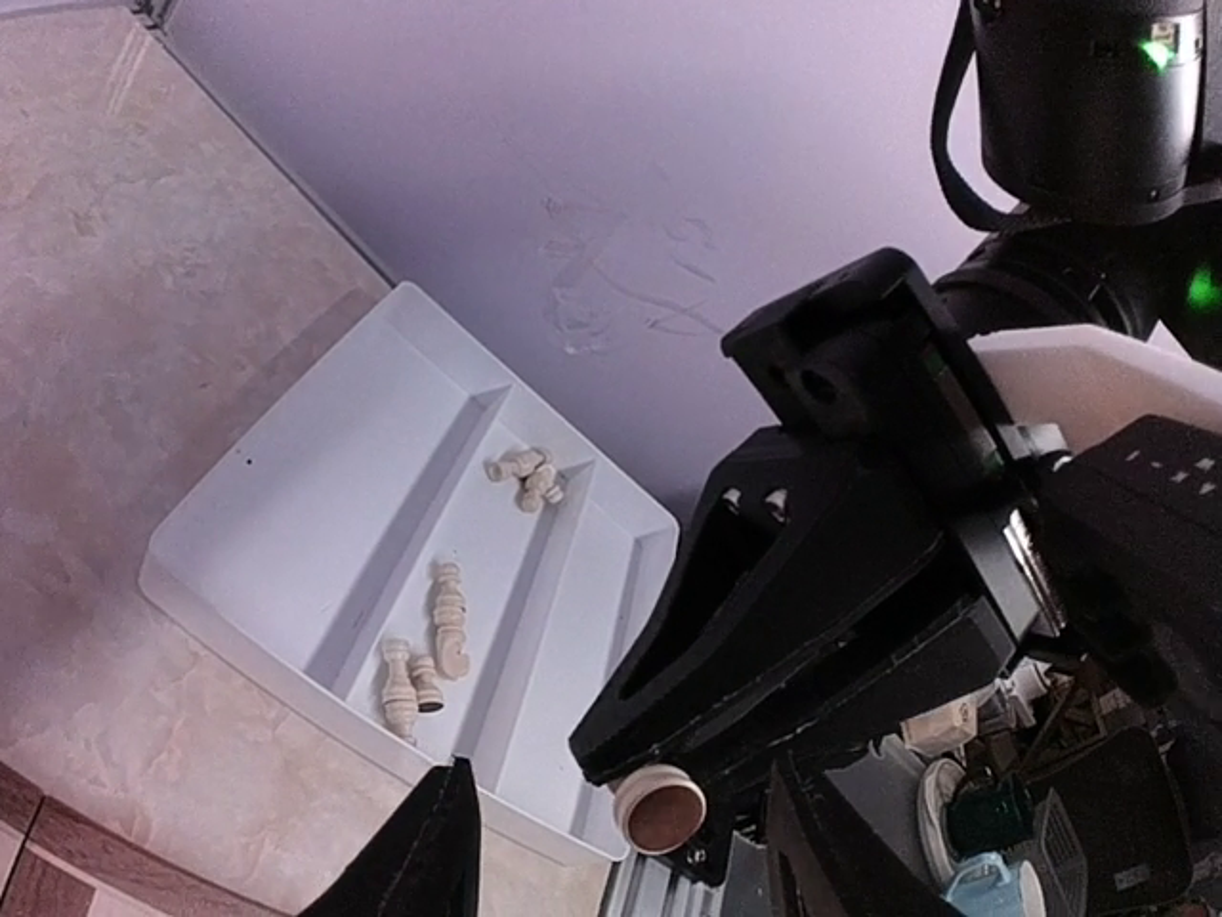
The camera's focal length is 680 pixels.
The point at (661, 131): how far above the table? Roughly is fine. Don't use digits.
Twenty centimetres

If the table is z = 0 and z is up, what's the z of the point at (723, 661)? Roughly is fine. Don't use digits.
Twenty-two centimetres

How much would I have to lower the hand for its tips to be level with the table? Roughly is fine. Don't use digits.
Twenty-one centimetres

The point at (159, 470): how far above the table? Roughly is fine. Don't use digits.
Zero centimetres

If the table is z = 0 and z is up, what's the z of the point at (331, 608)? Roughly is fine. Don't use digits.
Zero centimetres

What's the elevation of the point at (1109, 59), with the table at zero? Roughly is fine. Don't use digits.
Thirty-five centimetres

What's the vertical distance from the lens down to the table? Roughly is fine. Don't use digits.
Twenty-nine centimetres

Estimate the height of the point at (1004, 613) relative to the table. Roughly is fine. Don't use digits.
Twenty-six centimetres

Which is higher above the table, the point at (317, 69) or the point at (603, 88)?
The point at (603, 88)

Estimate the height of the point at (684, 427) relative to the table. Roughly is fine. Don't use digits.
Five centimetres

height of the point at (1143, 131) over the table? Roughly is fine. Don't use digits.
Thirty-five centimetres

